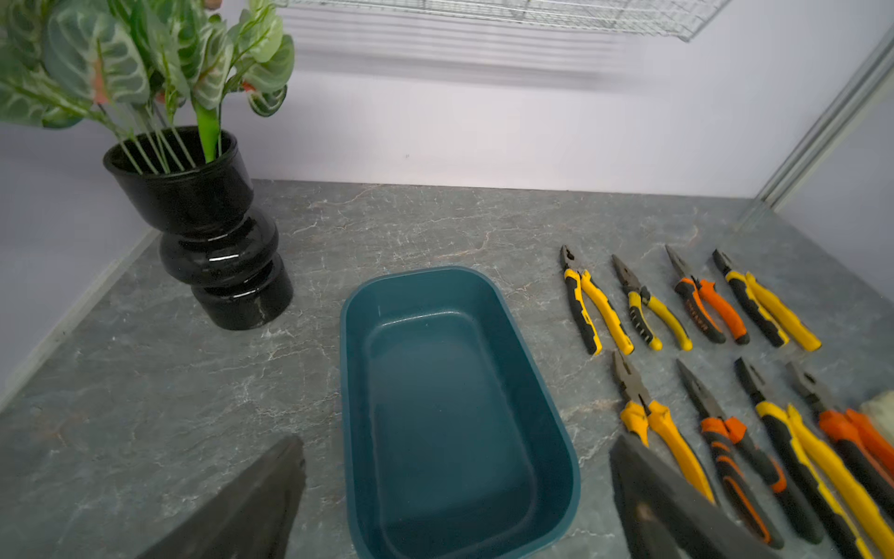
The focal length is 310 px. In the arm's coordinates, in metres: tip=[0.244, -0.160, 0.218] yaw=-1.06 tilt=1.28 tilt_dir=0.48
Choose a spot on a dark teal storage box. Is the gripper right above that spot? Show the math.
Dark teal storage box: pixel (463, 476)
Spot straight below the gripper: (422, 558)
Gap right in the picture ≈ 0.034 m
Gap up in the picture ≈ 0.052 m
Picture right, in the arm's axes = (cos(yaw), sin(yaw)) = (cos(-1.06), sin(-1.06)) = (0.489, -0.872)
Picture up, in the arm's axes = (-sin(yaw), cos(yaw)) = (0.872, 0.489)
Move = gap right * picture right + gap up * picture up = 0.034 * (0.489, -0.872) + 0.052 * (0.872, 0.489) = (0.062, -0.004) m
New position = tip + move = (0.244, -0.160) + (0.062, -0.004) = (0.306, -0.164) m
Distance to move = sqrt(0.062^2 + (-0.004)^2) = 0.062 m
Lined up (within 0.02 m)? 0.062 >= 0.02, so no
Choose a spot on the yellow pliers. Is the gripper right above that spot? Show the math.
Yellow pliers: pixel (644, 414)
Spot straight below the gripper: (422, 558)
Gap right in the picture ≈ 0.215 m
Gap up in the picture ≈ 0.103 m
Picture right, in the arm's axes = (cos(yaw), sin(yaw)) = (cos(-1.06), sin(-1.06)) = (0.489, -0.872)
Picture up, in the arm's axes = (-sin(yaw), cos(yaw)) = (0.872, 0.489)
Move = gap right * picture right + gap up * picture up = 0.215 * (0.489, -0.872) + 0.103 * (0.872, 0.489) = (0.195, -0.137) m
New position = tip + move = (0.244, -0.160) + (0.195, -0.137) = (0.439, -0.297) m
Distance to move = sqrt(0.195^2 + (-0.137)^2) = 0.238 m
Lined up (within 0.02 m)? 0.238 >= 0.02, so no
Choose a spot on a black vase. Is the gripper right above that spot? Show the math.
Black vase: pixel (219, 253)
Spot straight below the gripper: (422, 558)
Gap right in the picture ≈ -0.212 m
Gap up in the picture ≈ 0.199 m
Picture right, in the arm's axes = (cos(yaw), sin(yaw)) = (cos(-1.06), sin(-1.06)) = (0.489, -0.872)
Picture up, in the arm's axes = (-sin(yaw), cos(yaw)) = (0.872, 0.489)
Move = gap right * picture right + gap up * picture up = -0.212 * (0.489, -0.872) + 0.199 * (0.872, 0.489) = (0.070, 0.282) m
New position = tip + move = (0.244, -0.160) + (0.070, 0.282) = (0.314, 0.122) m
Distance to move = sqrt(0.070^2 + 0.282^2) = 0.291 m
Lined up (within 0.02 m)? 0.291 >= 0.02, so no
